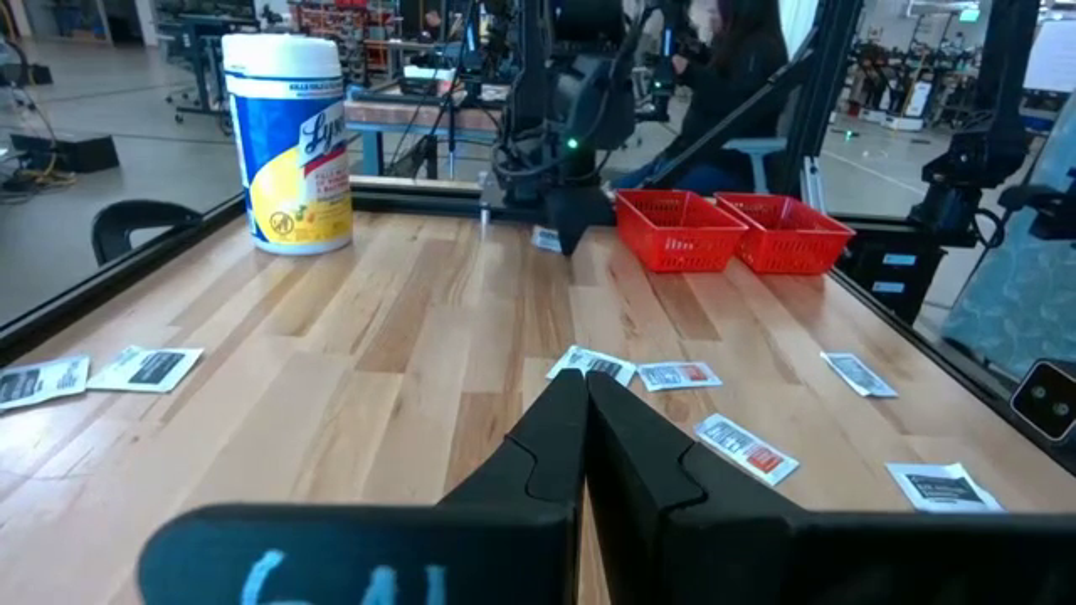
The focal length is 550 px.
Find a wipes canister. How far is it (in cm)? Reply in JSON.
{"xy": [281, 68], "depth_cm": 50.1}
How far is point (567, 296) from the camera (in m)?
0.54
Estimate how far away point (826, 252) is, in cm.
61.2
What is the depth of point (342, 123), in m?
0.57
